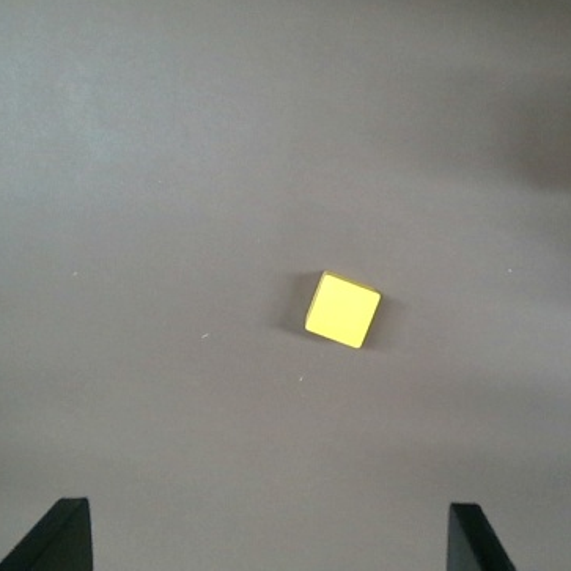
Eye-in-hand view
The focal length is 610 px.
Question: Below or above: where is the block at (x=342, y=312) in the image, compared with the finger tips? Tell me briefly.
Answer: The block at (x=342, y=312) appears above the finger tips in the image.

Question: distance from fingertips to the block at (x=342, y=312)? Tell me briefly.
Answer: Close to 35.3 cm.

